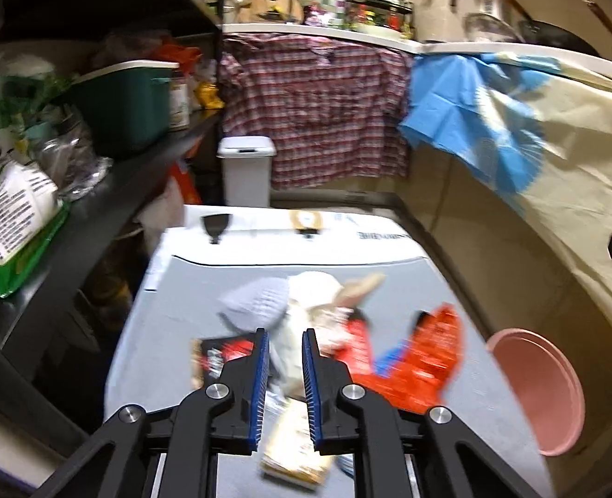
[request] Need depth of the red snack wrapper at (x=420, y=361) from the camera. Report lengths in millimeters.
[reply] I'd estimate 219 mm.
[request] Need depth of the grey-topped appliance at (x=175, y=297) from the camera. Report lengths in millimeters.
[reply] I'd estimate 345 mm.
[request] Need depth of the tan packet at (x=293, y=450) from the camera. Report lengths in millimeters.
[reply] I'd estimate 193 mm.
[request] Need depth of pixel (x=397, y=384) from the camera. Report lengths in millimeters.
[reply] I'd estimate 197 mm.
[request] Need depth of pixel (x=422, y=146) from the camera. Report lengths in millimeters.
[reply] I'd estimate 1063 mm.
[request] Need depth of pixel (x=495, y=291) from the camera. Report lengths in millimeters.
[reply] I'd estimate 682 mm.
